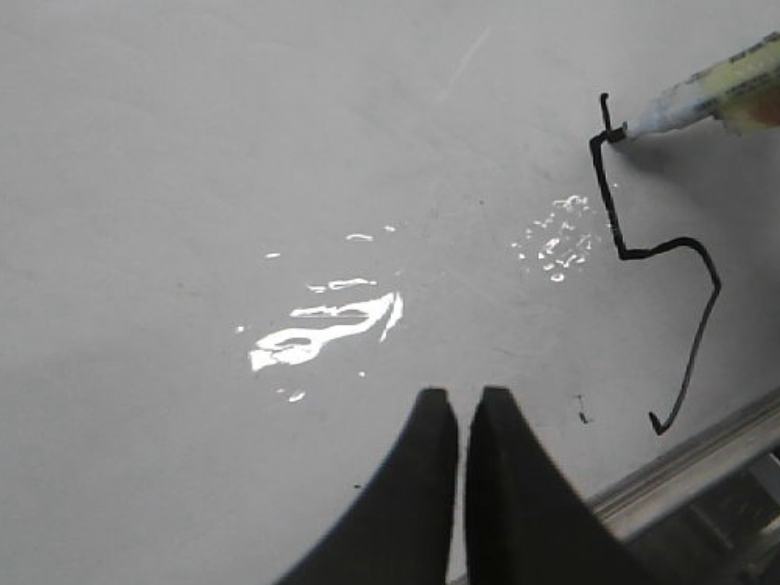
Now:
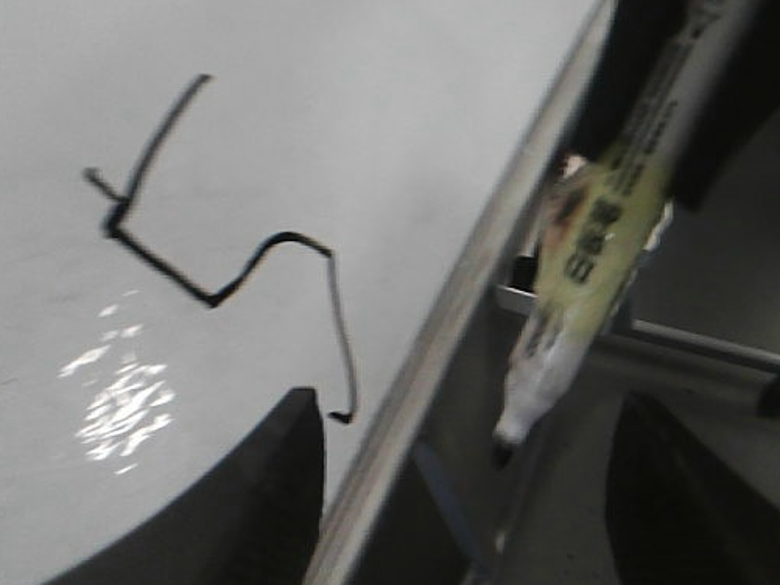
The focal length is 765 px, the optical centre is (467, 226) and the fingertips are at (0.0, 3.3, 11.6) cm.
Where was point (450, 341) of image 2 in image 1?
[767, 438]
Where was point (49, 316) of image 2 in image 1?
[527, 178]
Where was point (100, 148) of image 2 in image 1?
[621, 87]
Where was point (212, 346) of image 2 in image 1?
[606, 287]
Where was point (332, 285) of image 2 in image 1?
[706, 312]
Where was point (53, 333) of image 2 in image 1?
[522, 191]
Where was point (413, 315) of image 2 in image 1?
[748, 389]
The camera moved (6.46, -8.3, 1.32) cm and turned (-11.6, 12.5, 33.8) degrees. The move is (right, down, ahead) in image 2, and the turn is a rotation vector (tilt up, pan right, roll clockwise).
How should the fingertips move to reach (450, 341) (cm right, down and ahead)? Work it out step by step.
In image 1: (767, 438)
Lens distortion: small
Without the rotation = (767, 438) rotated by (11.6, -12.5, -33.8) degrees = (610, 138)
Parallax in y = 138 − 341 = -203 px
Pixels from centre = 138 − 226 = -88 px
Depth = (focal length × move down − pixels from centre × move ahead) ÷ parallax = (765 × (-8.3) − (-88) × 1.32) ÷ (-203) = (-6349.5 − (-116.16)) ÷ (-203) = -6233.34 ÷ (-203) = 30.7 cm
Right of the camera = (x − centre x) × depth ÷ focal length = (450 − 467) × 30.7 ÷ 765 = -0.7 cm
Down from the camera = (y − centre y) × depth ÷ focal length = (341 − 226) × 30.7 ÷ 765 = 4.6 cm
Offset = (right, down, depth) − fingertips = (-0.7, 4.6, 30.7) − (0.0, 3.3, 11.6) = (-0.7, 1.3, 19.1) cm
Would the fingertips close on that exact spot? no
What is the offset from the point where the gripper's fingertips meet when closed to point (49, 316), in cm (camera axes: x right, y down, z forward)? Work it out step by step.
In image 1: (527, 178)
Lens distortion: small
Without the rotation = (527, 178) rotated by (11.6, -12.5, -33.8) degrees = (283, 48)
Parallax in y = 48 − 316 = -268 px
Pixels from centre = 48 − 226 = -178 px
Depth = (focal length × move down − pixels from centre × move ahead) ÷ parallax = (765 × (-8.3) − (-178) × 1.32) ÷ (-268) = (-6349.5 − (-234.96)) ÷ (-268) = -6114.54 ÷ (-268) = 22.8 cm
Right of the camera ≈ -12.3 cm
Down from the camera ≈ 2.7 cm
Offset = (right, down, depth) − fingertips = (-12.3, 2.7, 22.8) − (0.0, 3.3, 11.6) = (-12.3, -0.6, 11.2) cm
Would the fingertips close on that exact spot? no
